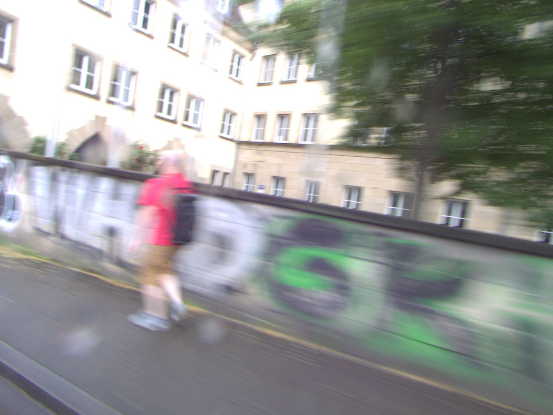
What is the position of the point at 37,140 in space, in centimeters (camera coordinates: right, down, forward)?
(-1018, -274, 1479)

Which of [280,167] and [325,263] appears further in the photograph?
[280,167]

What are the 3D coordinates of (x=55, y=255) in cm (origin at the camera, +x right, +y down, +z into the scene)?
(-365, 76, 569)

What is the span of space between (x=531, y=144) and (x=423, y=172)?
113cm

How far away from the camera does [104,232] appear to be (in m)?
5.16

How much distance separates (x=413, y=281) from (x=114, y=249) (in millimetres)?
4053

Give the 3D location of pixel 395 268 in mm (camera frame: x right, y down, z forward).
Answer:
(1097, 542, 3103)

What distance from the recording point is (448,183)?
7.45 metres

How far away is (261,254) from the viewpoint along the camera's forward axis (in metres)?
3.76

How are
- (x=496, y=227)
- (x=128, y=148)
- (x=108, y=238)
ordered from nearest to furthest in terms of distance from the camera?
(x=108, y=238), (x=496, y=227), (x=128, y=148)

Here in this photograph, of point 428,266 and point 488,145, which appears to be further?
point 488,145

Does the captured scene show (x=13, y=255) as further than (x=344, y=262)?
Yes

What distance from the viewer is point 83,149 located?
19947 millimetres

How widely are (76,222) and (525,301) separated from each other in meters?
5.88

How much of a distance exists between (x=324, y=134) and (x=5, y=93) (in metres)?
15.6

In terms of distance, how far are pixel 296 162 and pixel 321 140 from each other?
55.8ft

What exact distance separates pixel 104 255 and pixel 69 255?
0.88m

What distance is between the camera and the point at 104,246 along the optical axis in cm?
509

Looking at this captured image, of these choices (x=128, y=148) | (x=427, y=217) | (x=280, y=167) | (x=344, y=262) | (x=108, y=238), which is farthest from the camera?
(x=280, y=167)

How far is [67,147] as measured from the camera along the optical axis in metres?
15.7

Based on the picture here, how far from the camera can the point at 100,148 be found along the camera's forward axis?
20643 millimetres

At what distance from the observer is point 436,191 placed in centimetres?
441

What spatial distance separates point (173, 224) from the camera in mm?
3348
